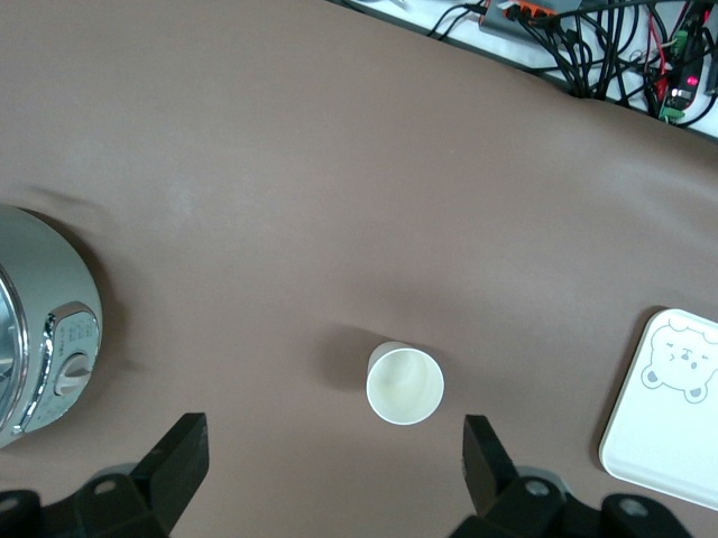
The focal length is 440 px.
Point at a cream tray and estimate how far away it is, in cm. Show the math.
Pixel: (669, 432)
Opposite edges: (659, 313), (659, 490)
Size in the image = 490 - 313 = 177 px
Actual size ~ 22.6 cm
Depth = focal length * actual size / size in the image = 440 * 22.6 / 177 = 56.2 cm
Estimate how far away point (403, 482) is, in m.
0.52
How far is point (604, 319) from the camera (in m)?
0.53
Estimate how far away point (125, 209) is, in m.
0.48
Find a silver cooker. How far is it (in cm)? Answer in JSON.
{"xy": [39, 326], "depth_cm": 36.3}
